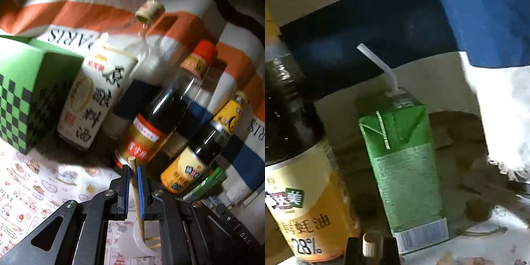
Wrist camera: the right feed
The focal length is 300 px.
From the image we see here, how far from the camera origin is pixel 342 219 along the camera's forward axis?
199mm

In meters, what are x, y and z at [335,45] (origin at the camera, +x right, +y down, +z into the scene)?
(-0.045, -0.065, 0.210)

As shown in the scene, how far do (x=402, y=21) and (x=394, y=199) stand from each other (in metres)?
0.127

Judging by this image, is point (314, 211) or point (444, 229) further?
point (444, 229)

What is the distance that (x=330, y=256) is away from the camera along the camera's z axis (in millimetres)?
198

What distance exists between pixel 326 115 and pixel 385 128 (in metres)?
0.077

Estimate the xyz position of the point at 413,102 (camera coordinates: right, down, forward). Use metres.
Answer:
(0.010, -0.019, 0.186)

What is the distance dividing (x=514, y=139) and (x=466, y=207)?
0.118m

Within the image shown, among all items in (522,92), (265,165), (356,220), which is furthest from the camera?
(356,220)

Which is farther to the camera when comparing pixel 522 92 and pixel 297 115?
pixel 297 115

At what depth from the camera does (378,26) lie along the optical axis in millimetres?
208

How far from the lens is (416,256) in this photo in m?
0.207

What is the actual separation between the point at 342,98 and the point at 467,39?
0.123m

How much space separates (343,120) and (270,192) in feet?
0.279

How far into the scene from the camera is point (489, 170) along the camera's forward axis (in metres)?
0.266

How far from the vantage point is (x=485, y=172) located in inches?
10.42

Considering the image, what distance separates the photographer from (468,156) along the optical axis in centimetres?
28.6

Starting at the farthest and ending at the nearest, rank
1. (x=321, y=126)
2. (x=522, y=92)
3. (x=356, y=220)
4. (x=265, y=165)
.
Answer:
(x=356, y=220) > (x=321, y=126) > (x=265, y=165) > (x=522, y=92)

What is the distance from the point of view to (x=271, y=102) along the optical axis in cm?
16.5

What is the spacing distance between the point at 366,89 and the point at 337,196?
0.282 feet

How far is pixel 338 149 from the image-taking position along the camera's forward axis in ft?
0.784

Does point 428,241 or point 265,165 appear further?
point 428,241

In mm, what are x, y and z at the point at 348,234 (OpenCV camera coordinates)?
(-35, 74, 203)
